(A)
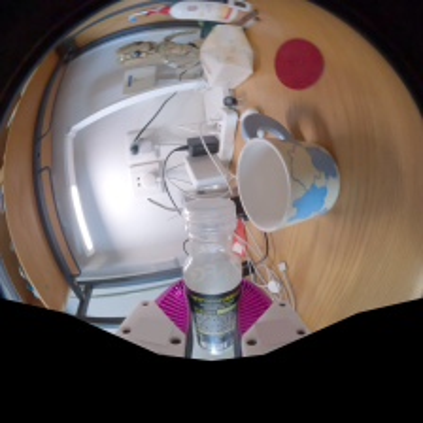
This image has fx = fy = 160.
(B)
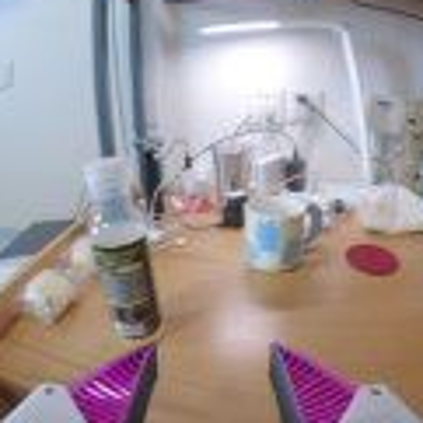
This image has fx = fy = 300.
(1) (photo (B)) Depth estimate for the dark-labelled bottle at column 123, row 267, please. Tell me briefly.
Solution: 29.0 centimeters from the camera.
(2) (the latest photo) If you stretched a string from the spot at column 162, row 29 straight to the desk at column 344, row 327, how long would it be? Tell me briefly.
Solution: ~69.7 centimeters
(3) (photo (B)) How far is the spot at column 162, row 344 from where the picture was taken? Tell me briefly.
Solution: Looks like 31.6 centimeters.
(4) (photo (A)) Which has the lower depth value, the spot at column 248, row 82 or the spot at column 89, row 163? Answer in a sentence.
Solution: The spot at column 248, row 82 is nearer.
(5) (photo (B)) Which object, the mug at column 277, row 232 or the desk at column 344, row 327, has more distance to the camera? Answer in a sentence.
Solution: The mug is more distant.
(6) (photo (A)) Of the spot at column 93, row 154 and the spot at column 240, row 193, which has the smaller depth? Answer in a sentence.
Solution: The spot at column 240, row 193 is nearer.
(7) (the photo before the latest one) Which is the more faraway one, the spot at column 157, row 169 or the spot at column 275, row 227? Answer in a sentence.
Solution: The spot at column 157, row 169 is the farther one.
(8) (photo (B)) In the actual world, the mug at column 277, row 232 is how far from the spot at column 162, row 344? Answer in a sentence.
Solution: It comes to 21.8 centimeters.
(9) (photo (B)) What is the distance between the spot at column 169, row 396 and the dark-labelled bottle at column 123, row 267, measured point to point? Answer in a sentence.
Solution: My estimate is 13.5 centimeters.
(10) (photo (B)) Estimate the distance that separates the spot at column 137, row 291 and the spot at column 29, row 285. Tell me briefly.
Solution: roughly 19.6 centimeters
